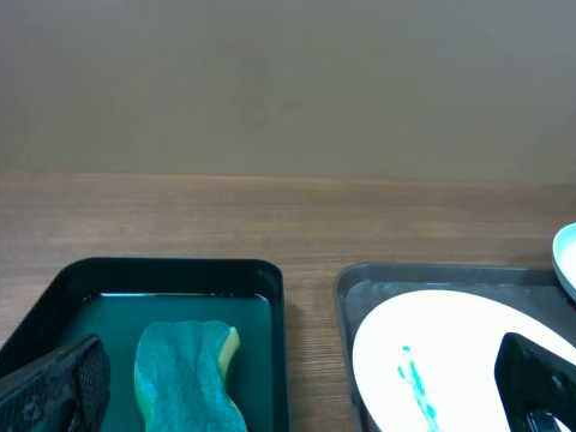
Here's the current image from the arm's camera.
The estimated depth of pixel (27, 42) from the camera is 492 mm.
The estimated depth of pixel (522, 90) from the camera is 569 mm.
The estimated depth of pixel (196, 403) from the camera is 235 mm.
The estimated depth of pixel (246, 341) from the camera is 318 mm.
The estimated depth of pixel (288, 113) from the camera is 562 mm.
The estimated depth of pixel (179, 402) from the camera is 235 mm.
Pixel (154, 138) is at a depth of 568 mm.
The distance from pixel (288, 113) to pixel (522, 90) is 354 mm.
